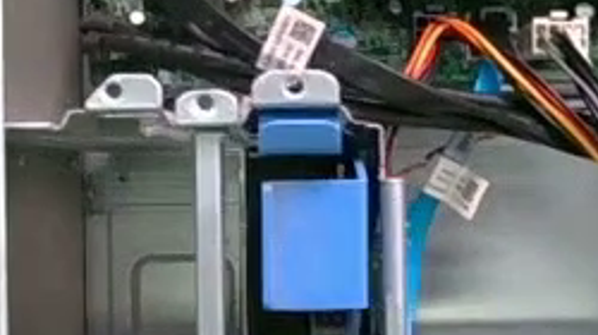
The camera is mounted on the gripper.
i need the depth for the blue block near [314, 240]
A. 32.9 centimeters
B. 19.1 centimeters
B
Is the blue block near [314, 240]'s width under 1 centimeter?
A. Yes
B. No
B
